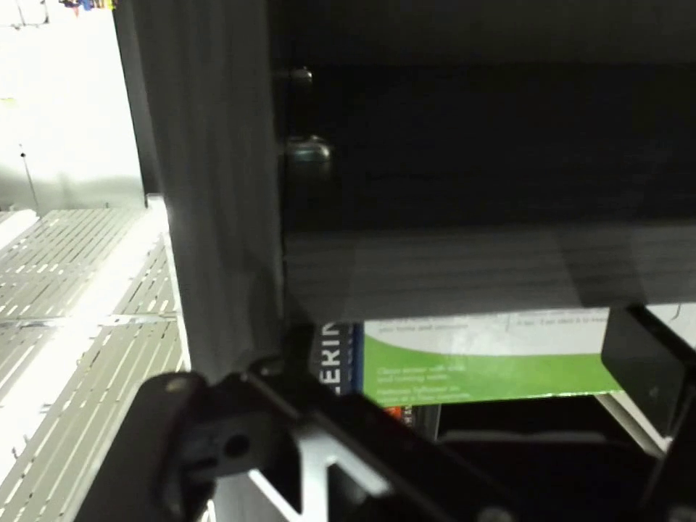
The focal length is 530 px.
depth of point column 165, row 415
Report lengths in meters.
0.098 m
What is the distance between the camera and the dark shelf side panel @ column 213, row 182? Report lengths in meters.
0.116 m
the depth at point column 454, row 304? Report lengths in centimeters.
14.1 cm
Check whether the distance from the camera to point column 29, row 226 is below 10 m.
Yes
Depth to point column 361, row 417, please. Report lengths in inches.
3.6 in
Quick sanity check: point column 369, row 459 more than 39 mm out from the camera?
Yes
